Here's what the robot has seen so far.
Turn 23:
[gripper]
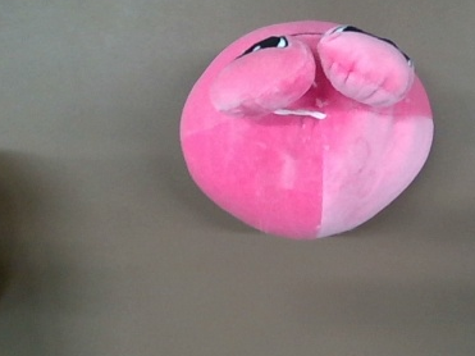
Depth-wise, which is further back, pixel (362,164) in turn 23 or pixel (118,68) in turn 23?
It would be pixel (118,68) in turn 23.

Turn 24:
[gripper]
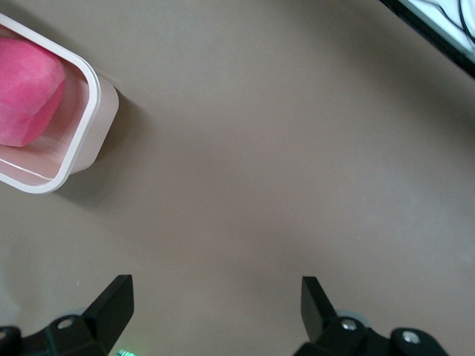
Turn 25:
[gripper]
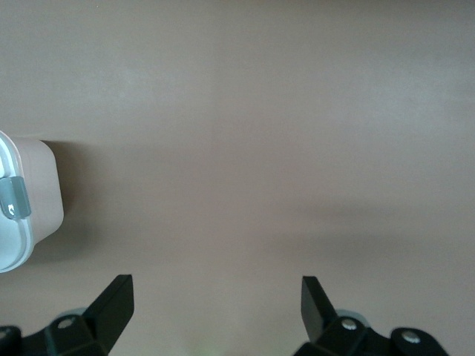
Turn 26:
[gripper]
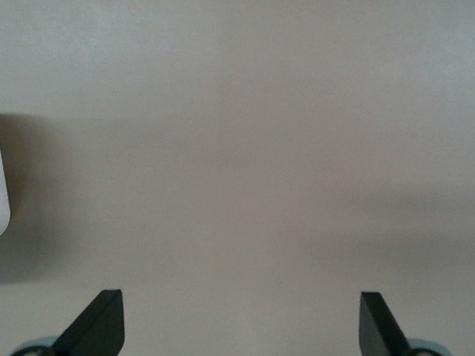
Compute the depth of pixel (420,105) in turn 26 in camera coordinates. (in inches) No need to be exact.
Its depth is about 22 inches.

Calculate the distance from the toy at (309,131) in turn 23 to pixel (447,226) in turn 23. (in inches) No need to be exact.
Estimated: 8 inches.

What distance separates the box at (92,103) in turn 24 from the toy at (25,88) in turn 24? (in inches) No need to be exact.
Best guess: 5 inches.

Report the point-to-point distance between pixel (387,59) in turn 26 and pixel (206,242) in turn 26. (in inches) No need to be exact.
Around 15 inches.

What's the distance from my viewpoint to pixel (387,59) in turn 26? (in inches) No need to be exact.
Around 22 inches.

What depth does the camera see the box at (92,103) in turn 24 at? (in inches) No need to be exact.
Looks like 17 inches.

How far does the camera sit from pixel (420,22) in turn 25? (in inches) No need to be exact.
Roughly 21 inches.

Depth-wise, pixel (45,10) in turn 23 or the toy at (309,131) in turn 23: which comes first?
The closer one is the toy at (309,131) in turn 23.

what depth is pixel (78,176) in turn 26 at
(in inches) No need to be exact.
Depth: 24 inches.

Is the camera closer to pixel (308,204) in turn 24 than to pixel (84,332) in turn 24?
No

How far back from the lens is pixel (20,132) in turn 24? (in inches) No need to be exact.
Looks like 19 inches.

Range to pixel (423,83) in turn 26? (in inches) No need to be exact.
Estimated at 22 inches.

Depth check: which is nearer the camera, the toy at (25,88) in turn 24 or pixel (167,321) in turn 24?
That's the toy at (25,88) in turn 24.

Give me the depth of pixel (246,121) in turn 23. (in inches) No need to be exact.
Pixel (246,121) in turn 23 sits about 12 inches away.

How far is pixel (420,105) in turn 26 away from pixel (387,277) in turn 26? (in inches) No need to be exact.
My estimate is 11 inches.

